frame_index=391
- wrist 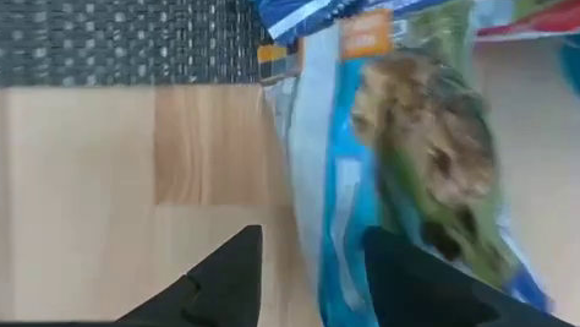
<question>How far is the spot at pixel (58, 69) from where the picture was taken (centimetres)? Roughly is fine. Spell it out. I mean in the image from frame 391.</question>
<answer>Twelve centimetres</answer>
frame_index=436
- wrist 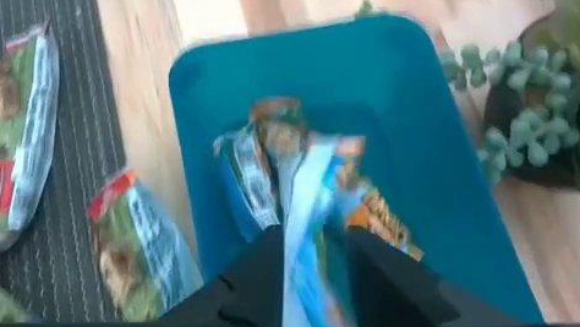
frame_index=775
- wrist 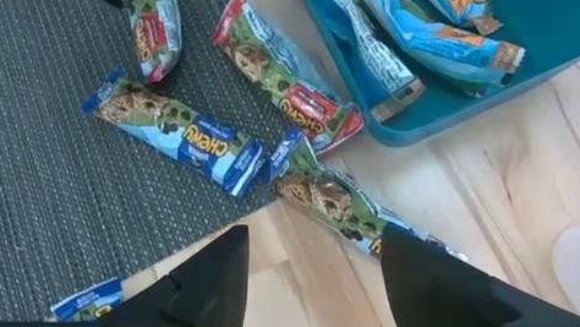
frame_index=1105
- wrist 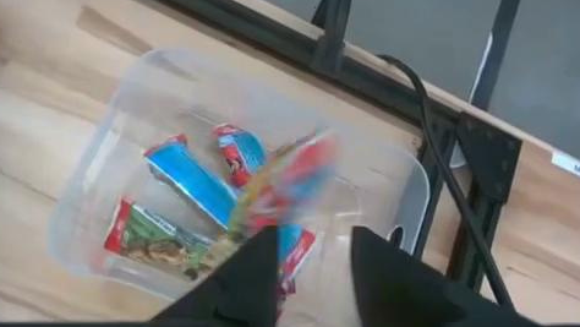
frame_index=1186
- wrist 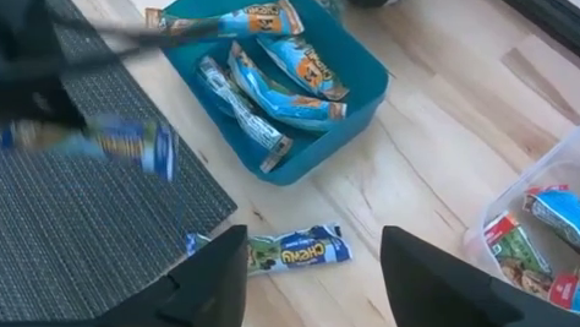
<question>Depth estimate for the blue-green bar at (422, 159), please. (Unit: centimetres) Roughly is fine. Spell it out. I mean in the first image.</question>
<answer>Ten centimetres</answer>
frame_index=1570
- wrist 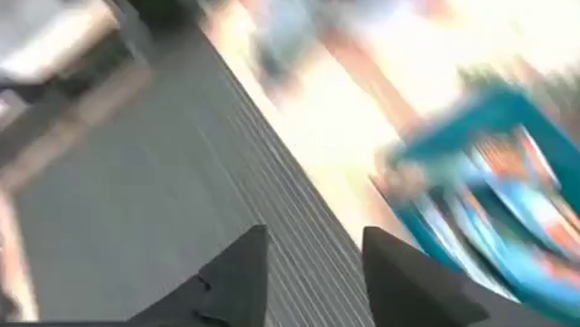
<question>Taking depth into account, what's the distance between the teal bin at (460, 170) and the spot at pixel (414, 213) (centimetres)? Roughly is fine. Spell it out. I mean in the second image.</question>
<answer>Five centimetres</answer>
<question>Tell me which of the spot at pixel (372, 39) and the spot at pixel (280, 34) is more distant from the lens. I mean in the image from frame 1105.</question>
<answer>The spot at pixel (372, 39)</answer>
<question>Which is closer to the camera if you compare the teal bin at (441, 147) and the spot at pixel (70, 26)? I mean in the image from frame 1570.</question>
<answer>The teal bin at (441, 147)</answer>
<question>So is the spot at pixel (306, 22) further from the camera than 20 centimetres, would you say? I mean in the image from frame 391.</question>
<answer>No</answer>
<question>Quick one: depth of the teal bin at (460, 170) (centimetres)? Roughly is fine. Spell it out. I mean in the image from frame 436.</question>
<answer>Nineteen centimetres</answer>
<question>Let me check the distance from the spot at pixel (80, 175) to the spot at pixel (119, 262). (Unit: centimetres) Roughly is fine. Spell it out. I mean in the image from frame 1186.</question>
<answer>Ten centimetres</answer>
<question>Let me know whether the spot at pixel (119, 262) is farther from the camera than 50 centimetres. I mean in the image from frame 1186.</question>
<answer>No</answer>
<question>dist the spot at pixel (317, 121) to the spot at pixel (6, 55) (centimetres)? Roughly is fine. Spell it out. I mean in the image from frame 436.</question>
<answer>Nineteen centimetres</answer>
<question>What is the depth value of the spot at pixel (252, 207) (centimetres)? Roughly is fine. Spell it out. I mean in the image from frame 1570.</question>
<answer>Forty-one centimetres</answer>
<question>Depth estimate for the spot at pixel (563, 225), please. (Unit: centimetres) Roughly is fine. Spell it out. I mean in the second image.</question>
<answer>Twenty-four centimetres</answer>
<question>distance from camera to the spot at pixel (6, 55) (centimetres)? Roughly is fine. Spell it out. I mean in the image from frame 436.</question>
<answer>Twenty-three centimetres</answer>
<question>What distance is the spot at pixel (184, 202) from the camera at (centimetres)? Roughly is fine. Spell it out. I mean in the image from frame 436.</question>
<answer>Twenty-three centimetres</answer>
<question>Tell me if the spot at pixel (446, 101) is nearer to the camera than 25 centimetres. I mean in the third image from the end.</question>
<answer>No</answer>
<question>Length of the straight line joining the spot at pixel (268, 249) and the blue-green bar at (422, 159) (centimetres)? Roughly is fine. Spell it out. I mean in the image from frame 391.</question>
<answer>Five centimetres</answer>
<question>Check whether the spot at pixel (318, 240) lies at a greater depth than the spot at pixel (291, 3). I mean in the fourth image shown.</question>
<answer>No</answer>
